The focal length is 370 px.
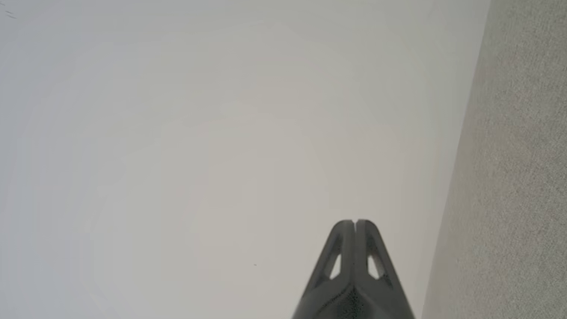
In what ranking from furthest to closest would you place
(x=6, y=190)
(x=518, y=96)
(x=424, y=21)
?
(x=6, y=190), (x=424, y=21), (x=518, y=96)

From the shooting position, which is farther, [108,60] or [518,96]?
[108,60]

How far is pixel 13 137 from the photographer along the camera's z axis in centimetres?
62.2

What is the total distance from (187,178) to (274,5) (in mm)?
300

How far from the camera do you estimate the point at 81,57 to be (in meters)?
0.566

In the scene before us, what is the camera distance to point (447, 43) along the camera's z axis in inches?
20.11

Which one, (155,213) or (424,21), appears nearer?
(424,21)

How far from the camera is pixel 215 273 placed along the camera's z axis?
2.335 ft

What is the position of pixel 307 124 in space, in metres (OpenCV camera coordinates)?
(0.038, -0.053, 0.567)

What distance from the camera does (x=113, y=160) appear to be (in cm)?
63.0

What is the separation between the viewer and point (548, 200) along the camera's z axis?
19.3 cm

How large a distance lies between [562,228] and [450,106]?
0.401 m

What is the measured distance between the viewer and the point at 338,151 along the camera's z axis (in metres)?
0.574

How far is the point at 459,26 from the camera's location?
50.0 centimetres

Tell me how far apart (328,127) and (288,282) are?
12.64 inches

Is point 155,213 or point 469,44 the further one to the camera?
point 155,213

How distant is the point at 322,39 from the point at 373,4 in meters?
0.085

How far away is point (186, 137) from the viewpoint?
604 mm

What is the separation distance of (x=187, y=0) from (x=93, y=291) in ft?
1.765

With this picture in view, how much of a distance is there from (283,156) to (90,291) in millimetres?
443

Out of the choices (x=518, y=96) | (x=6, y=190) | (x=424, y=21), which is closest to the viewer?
(x=518, y=96)

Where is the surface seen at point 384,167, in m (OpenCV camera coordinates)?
(0.162, 0.013, 0.576)

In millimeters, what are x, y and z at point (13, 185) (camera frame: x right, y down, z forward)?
(-413, 41, 650)
